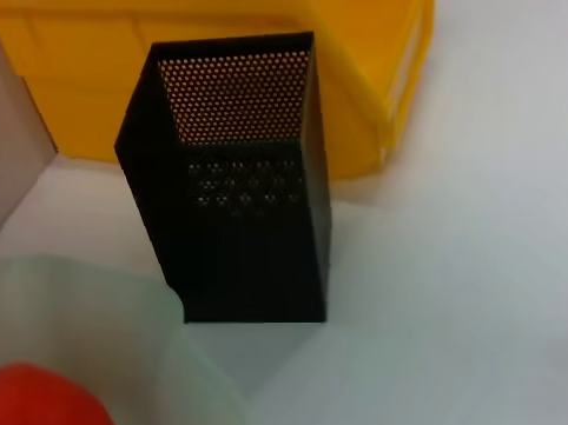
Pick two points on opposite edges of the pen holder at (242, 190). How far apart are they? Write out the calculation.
Physical span ~ 12.9 cm
Edges: (212, 38), (233, 321)
Apparent span = sqrt((233 - 212)**2 + (321 - 38)**2) = 284 px
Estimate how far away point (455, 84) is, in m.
0.44
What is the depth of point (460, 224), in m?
0.37
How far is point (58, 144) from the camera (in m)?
0.45
